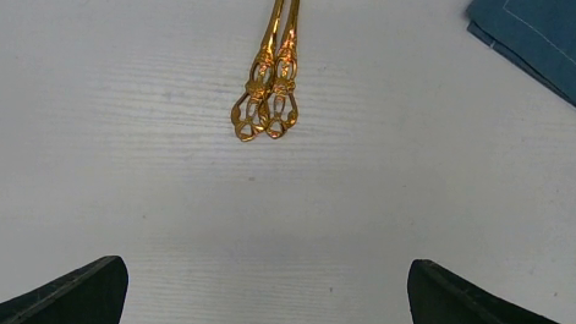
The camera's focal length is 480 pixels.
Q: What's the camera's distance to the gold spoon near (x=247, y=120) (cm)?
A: 31 centimeters.
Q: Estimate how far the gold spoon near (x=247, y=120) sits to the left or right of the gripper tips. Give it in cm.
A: Left by 2 centimeters.
